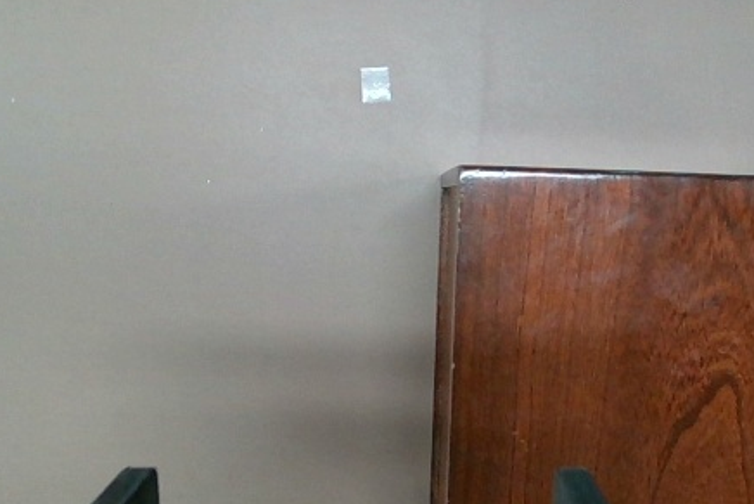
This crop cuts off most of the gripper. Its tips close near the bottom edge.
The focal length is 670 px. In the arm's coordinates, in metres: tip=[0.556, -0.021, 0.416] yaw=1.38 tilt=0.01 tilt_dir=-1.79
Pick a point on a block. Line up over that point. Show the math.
Block: at (680, 335)
Going straight down, the gripper lands at: (394, 266)
Offset right in the image ~ 0.167 m
Offset up in the image ~ -0.016 m
Image right, in the arm's axes = (cos(yaw), sin(yaw)) = (cos(1.38), sin(1.38)) = (0.190, 0.982)
Image up, in the arm's axes = (-sin(yaw), cos(yaw)) = (-0.982, 0.190)
Move = offset right * image right + offset up * image up = 0.167 * (0.190, 0.982) + (-0.016) * (-0.982, 0.190) = (0.047, 0.161) m
Target = tip + move = (0.556, -0.021) + (0.047, 0.161) = (0.603, 0.140) m
Distance to move = sqrt(0.047**2 + 0.161**2) = 0.168 m
Lined up before the move (within 0.02 m)? 0.168 >= 0.02, so no
